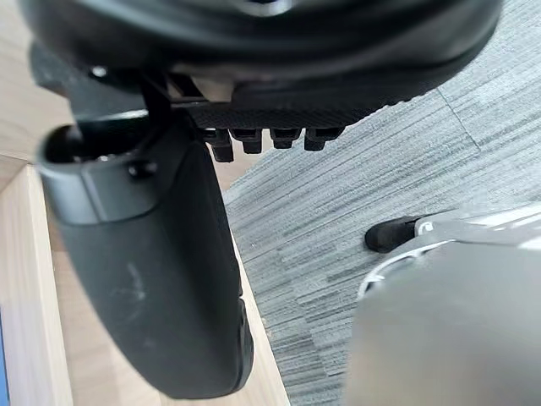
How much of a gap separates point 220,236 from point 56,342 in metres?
0.384

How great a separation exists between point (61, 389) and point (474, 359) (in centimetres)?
41.7

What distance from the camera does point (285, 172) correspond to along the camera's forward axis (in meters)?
0.678

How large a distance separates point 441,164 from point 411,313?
0.537 meters

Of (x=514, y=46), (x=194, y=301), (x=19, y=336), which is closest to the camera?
(x=194, y=301)

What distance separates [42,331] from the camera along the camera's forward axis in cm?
29.9

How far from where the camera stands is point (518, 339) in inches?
2.48

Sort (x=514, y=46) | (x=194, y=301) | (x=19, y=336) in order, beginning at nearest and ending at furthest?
(x=194, y=301)
(x=19, y=336)
(x=514, y=46)

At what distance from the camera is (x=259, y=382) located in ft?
1.906

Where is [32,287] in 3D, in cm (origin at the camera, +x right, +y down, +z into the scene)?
(-30.7, 10.3, 31.6)

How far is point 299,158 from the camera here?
66.6 cm

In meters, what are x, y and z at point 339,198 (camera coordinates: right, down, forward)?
(0.152, -0.018, 0.610)

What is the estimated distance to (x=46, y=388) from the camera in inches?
10.81

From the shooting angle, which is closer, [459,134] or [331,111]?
[331,111]

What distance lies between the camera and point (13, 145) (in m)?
0.338

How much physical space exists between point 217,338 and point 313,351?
0.608m

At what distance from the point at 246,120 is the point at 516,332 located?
92 millimetres

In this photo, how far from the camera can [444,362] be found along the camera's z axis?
6.6cm

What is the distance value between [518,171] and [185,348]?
63.3 cm

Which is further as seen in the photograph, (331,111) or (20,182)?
(20,182)

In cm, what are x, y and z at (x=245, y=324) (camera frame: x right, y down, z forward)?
(-1.2, 4.6, 9.8)

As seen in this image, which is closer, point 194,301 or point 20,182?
point 194,301

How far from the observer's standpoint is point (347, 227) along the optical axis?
23.41 inches
